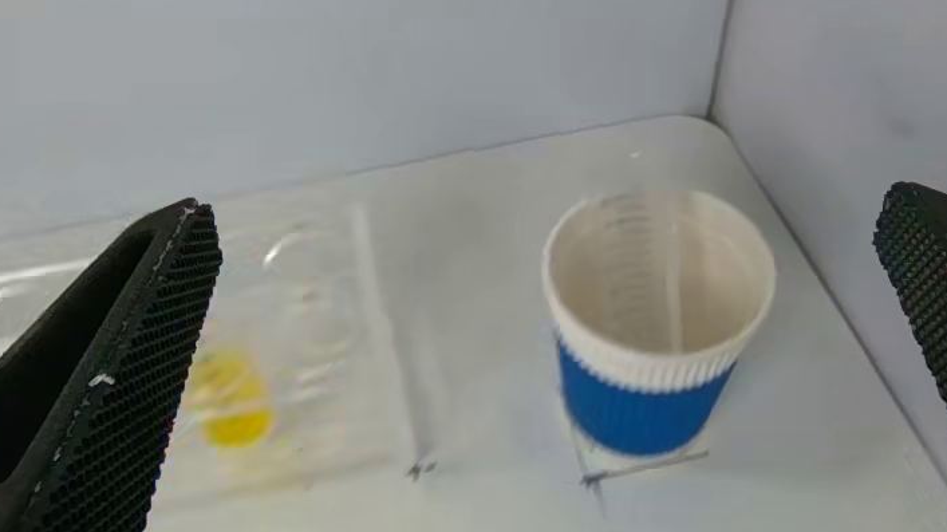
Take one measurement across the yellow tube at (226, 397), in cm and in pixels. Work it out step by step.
Physical size ≈ 3.8 cm
Endpoints: (213, 351), (242, 448)
Size in pixels = sqrt((242 - 213)^2 + (448 - 351)^2) = 101 px
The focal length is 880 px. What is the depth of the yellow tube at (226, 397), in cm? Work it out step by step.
Distance = focal length * physical size / size in pixels = 880 * 3.8 / 101 = 33.1 cm
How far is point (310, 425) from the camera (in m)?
0.352
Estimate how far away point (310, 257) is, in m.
0.426
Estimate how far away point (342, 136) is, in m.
0.445
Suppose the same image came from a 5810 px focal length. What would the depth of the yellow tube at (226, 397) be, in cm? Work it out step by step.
Distance = focal length * physical size / size in pixels = 5810 * 3.8 / 101 = 218.6 cm
